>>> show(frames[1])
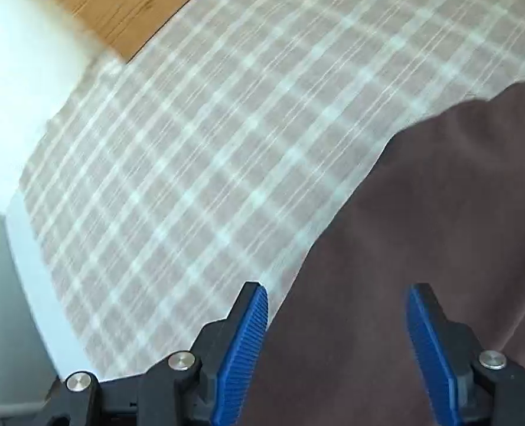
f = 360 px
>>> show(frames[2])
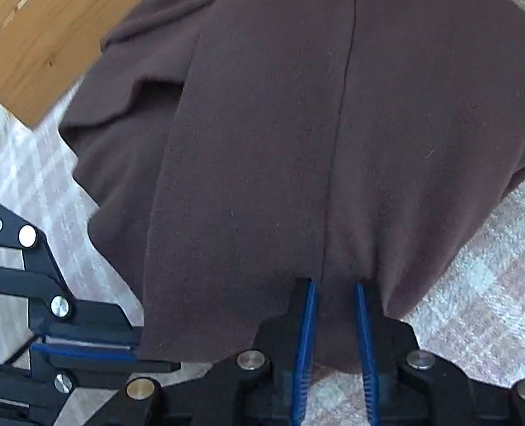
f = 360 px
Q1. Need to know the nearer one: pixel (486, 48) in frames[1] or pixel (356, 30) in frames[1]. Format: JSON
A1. {"value": "pixel (486, 48) in frames[1]"}

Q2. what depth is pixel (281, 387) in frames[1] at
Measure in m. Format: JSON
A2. {"value_m": 0.276}

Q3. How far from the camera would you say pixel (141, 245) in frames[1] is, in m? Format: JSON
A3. {"value_m": 0.373}

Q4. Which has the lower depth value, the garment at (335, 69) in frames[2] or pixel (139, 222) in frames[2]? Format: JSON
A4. {"value": "garment at (335, 69) in frames[2]"}

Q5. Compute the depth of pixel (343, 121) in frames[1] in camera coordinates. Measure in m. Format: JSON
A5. {"value_m": 0.302}

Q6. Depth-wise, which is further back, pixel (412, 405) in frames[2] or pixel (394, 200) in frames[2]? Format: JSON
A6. {"value": "pixel (394, 200) in frames[2]"}

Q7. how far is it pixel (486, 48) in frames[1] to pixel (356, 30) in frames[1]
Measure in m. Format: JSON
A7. {"value_m": 0.128}

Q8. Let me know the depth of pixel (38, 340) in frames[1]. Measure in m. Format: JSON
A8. {"value_m": 0.438}

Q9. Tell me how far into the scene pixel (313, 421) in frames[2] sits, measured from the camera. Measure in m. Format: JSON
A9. {"value_m": 0.141}

